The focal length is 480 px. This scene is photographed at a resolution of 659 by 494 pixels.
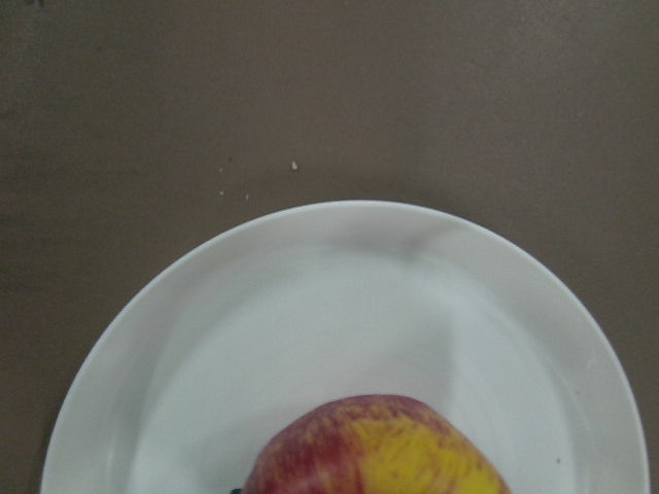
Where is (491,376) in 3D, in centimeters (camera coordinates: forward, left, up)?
(16.6, -5.6, -4.4)

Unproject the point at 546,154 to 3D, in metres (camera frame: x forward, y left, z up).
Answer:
(0.176, -0.079, 0.035)

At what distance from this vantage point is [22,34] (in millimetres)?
160

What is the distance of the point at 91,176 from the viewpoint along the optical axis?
160 mm

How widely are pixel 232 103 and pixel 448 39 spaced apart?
82 mm

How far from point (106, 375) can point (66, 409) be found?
0.044 feet

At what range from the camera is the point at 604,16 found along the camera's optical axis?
0.593 feet

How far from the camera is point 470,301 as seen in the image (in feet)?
0.539

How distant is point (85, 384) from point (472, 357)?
4.83 inches

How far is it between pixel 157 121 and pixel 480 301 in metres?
0.126

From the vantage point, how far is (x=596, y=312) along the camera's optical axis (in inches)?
6.88

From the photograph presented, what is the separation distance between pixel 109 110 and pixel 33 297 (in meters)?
0.067

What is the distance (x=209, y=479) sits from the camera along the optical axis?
0.509 feet

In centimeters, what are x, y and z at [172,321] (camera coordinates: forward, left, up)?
(15.0, 4.9, -2.3)

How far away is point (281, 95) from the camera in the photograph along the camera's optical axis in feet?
0.549

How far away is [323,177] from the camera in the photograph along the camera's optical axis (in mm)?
168

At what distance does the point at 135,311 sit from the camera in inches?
5.51

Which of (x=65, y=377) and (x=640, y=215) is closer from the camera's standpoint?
(x=65, y=377)

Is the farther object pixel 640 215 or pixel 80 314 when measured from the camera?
pixel 640 215

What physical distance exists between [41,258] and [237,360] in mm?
73
